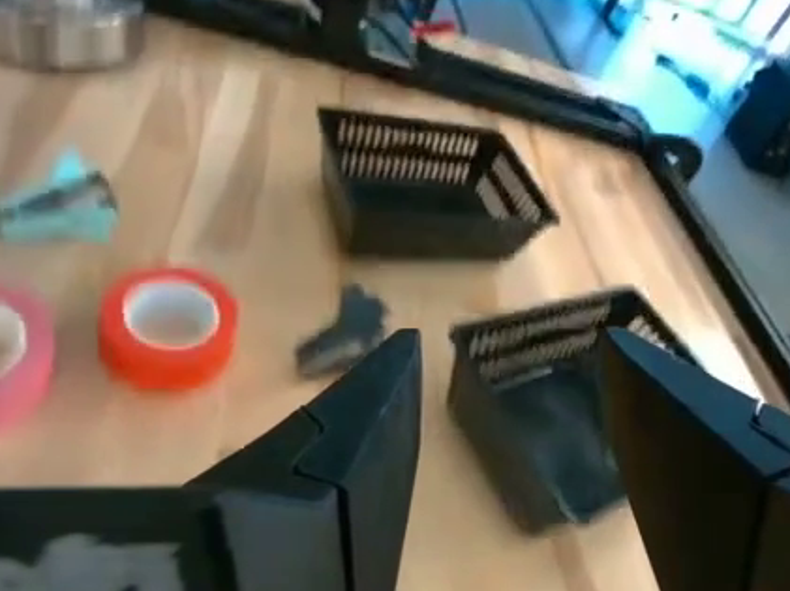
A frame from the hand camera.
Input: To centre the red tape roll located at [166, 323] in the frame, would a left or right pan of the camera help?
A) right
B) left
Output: B
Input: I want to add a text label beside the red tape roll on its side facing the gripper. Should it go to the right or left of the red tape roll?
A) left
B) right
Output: B
